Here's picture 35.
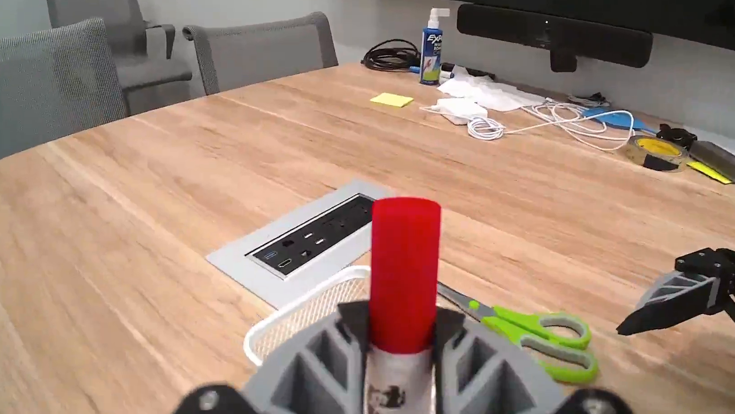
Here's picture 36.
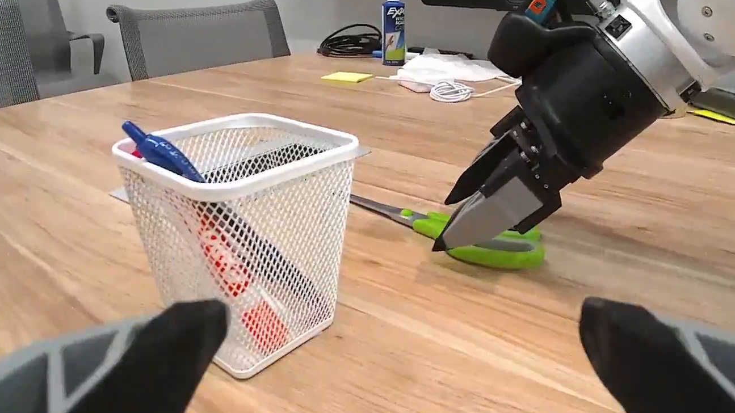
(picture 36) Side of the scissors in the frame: right.
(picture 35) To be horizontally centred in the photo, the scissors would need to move left.
